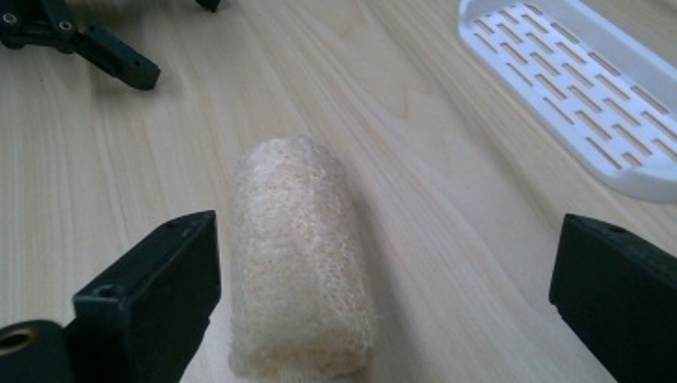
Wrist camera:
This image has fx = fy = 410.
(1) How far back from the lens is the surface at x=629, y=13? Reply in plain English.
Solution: From where the picture was taken, the surface at x=629, y=13 is about 24.6 cm away.
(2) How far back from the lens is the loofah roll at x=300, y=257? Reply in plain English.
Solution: From where the picture was taken, the loofah roll at x=300, y=257 is about 12.8 cm away.
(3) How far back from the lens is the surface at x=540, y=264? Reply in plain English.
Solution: From where the picture was taken, the surface at x=540, y=264 is about 16.6 cm away.
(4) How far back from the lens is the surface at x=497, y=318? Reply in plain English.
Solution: From where the picture was taken, the surface at x=497, y=318 is about 15.6 cm away.
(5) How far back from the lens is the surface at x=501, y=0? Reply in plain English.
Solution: From where the picture was taken, the surface at x=501, y=0 is about 25.2 cm away.
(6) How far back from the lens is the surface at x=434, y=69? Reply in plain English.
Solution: From where the picture was taken, the surface at x=434, y=69 is about 23.6 cm away.
